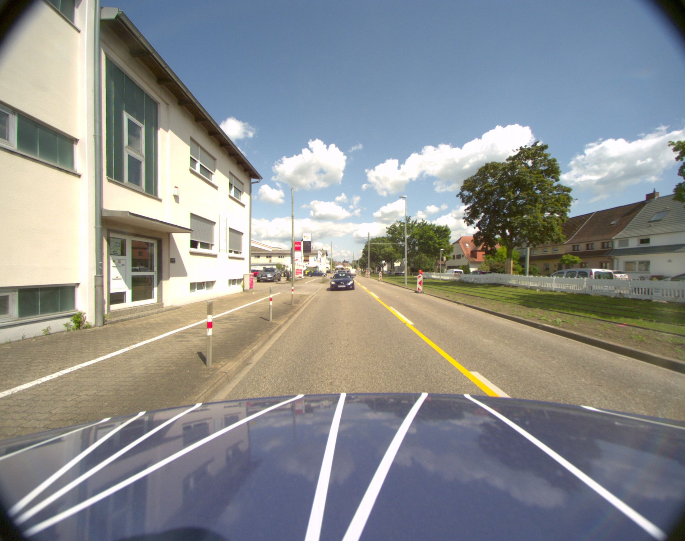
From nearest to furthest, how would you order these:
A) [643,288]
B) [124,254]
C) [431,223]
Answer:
[124,254], [643,288], [431,223]

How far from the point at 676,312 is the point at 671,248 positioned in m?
24.7

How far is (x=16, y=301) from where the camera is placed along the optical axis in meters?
4.42

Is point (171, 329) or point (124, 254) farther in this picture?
point (124, 254)

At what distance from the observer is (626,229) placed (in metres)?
29.1

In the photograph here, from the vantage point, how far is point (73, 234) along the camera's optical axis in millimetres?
5298

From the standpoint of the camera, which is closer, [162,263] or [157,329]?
[157,329]

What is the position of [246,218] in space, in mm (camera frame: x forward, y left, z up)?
(14825, 5987, 3383)

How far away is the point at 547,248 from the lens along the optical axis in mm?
39269

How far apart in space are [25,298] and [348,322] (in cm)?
695

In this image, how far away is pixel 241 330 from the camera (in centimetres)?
626

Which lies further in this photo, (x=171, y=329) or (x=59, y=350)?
(x=171, y=329)

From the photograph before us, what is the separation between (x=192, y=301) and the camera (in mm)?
9539

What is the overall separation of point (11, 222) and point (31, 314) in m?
1.74

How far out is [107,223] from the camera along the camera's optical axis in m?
5.88

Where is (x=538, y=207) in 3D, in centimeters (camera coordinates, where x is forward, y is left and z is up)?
(1977, -1601, 540)

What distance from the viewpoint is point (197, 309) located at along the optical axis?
29.4 feet

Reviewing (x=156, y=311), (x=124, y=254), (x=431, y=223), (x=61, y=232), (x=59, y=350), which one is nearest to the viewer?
(x=59, y=350)

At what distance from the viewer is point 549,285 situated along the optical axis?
56.9 feet

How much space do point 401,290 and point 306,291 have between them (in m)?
7.47

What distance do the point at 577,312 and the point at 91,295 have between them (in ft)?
49.6

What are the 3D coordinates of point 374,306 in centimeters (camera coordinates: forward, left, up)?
(1047, -133, -143)

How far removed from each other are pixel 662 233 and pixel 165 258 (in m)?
42.6
